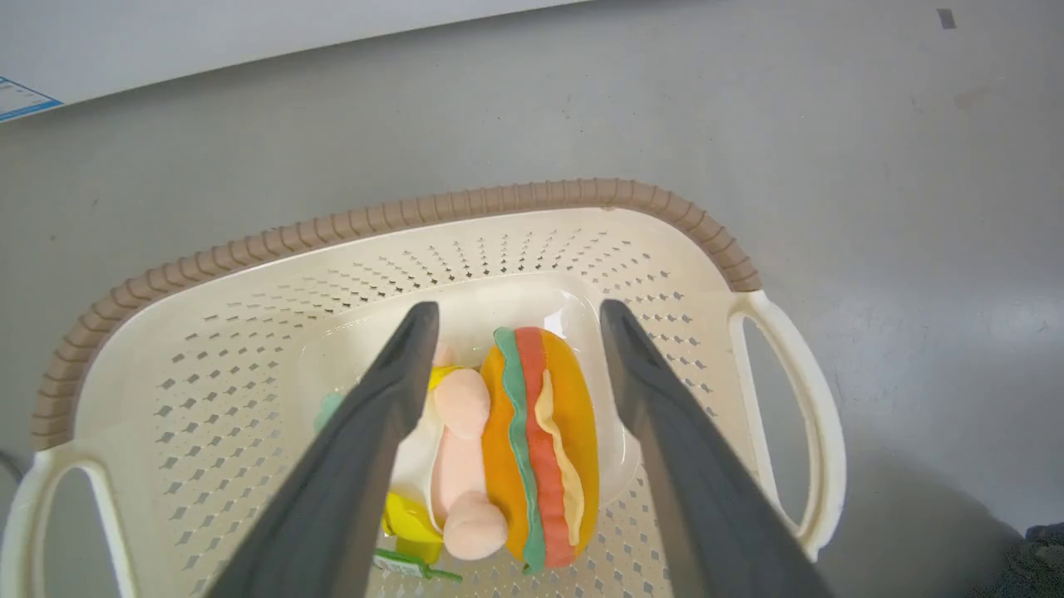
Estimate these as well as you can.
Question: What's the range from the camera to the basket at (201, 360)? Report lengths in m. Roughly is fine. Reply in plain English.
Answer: In this image, the depth of the basket at (201, 360) is roughly 0.21 metres.

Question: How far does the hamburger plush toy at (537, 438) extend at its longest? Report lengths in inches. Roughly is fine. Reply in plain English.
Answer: The longest measurement of the hamburger plush toy at (537, 438) is around 5 inches.

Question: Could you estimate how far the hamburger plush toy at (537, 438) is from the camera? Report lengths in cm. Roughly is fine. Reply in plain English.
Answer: In camera coordinates, the hamburger plush toy at (537, 438) has a depth of 21 centimetres.

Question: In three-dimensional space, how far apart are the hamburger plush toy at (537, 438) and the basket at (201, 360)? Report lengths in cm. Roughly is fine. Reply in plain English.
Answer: A straight line from the hamburger plush toy at (537, 438) to the basket at (201, 360) would be 19 centimetres long.

